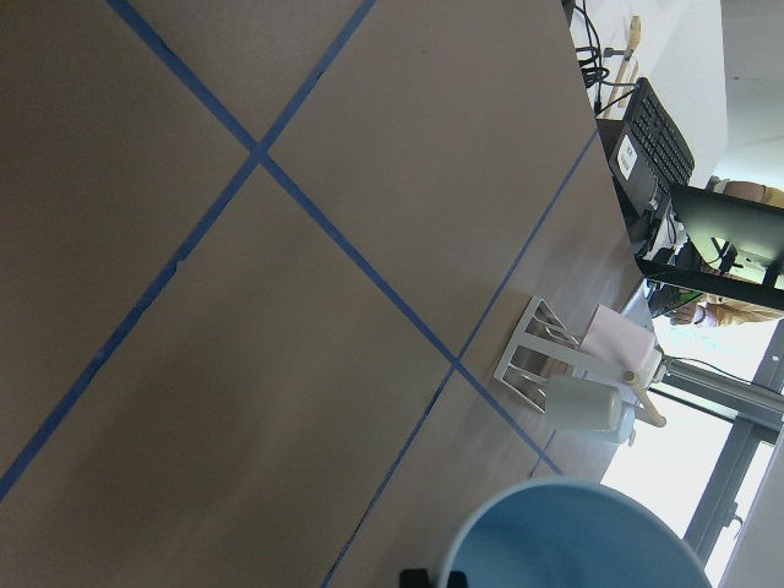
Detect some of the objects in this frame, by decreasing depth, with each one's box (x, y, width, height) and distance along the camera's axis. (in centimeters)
1. black keyboard: [624, 77, 71, 119]; 126.6 cm
2. computer monitor: [671, 185, 113, 103]; 105.2 cm
3. white cup: [545, 375, 79, 56]; 76.7 cm

